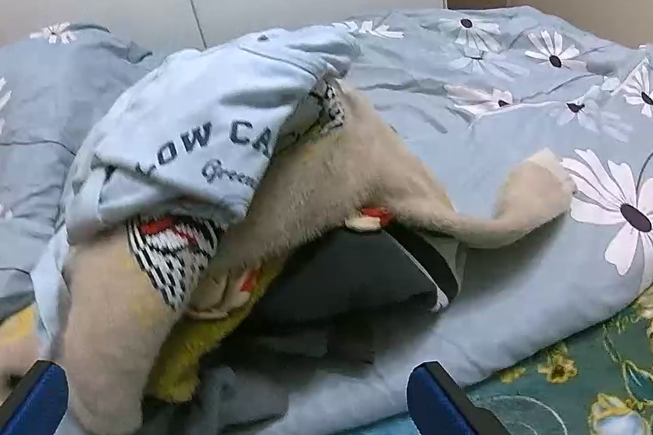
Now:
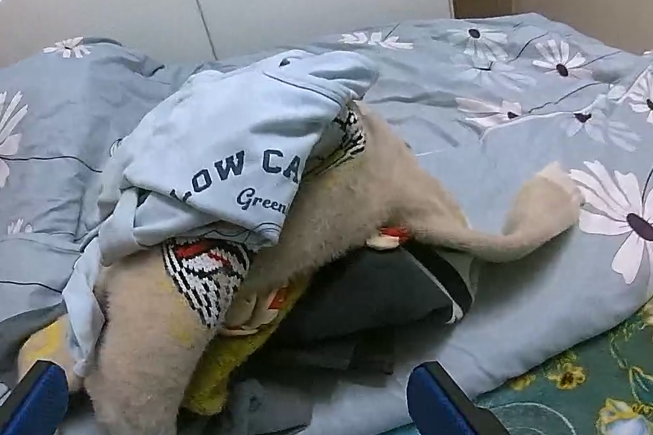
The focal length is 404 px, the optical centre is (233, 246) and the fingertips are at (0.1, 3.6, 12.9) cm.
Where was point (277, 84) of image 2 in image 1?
[251, 57]
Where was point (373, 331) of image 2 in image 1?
[350, 316]
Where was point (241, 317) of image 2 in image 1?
[209, 299]
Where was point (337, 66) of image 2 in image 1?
[315, 39]
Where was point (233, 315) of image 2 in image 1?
[201, 296]
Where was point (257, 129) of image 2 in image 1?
[226, 100]
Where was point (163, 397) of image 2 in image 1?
[122, 381]
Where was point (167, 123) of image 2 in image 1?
[139, 99]
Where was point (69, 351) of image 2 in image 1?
[37, 334]
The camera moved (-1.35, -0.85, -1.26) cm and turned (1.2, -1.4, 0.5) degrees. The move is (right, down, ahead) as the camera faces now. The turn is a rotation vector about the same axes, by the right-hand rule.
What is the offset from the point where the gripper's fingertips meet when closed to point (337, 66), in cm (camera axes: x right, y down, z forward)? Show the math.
Match in image 1: (315, 39)
Lens distortion: too large to triangulate
Depth by eye ~ 26.7 cm
Right of the camera ~ 7.5 cm
Down from the camera ~ -13.1 cm
Offset = (right, down, depth) - fingertips = (7.5, -13.1, 26.7) - (0.1, 3.6, 12.9) = (7.4, -16.7, 13.8) cm
Between the fingers? no
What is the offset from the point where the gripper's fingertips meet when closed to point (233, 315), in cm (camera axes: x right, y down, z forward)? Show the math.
Match in image 1: (201, 296)
Lens distortion: small
Without the rotation = (201, 296) rotated by (-1.2, 1.4, -0.5) degrees = (211, 305)
Disparity in x = 211 - 233 = -22 px
Pixels from centre = 211 - 233 = -22 px
Depth = (focal length * move right - pixels from centre * move ahead) / disparity = (404 * (-1.35) - (-22) * (-1.26)) / (-22) = (-545.4 - 27.72) / (-22) = -573.12 / (-22) = 26.1 cm
Right of the camera = (x - centre x) * depth / focal length = (233 - 233) * 26.1 / 404 = 0.0 cm
Down from the camera = (y - centre y) * depth / focal length = (315 - 246) * 26.1 / 404 = 4.5 cm
Offset = (right, down, depth) - fingertips = (0.0, 4.5, 26.1) - (0.1, 3.6, 12.9) = (-0.1, 0.9, 13.2) cm
Between the fingers? no
